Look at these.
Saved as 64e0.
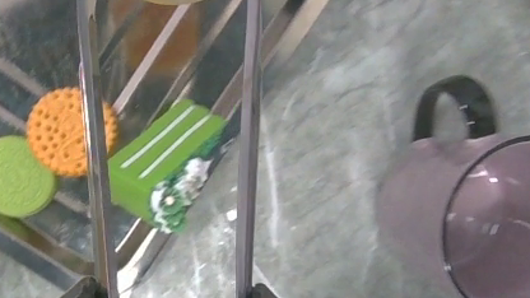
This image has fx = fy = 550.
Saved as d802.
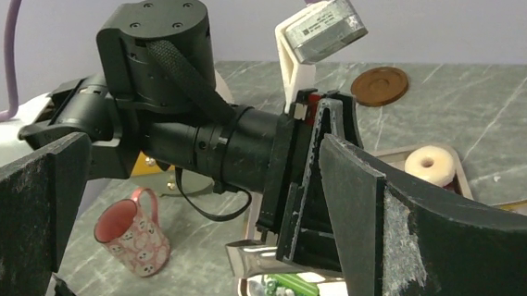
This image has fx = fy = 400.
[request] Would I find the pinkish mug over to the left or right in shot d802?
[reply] left
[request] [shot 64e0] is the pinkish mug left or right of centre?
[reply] right
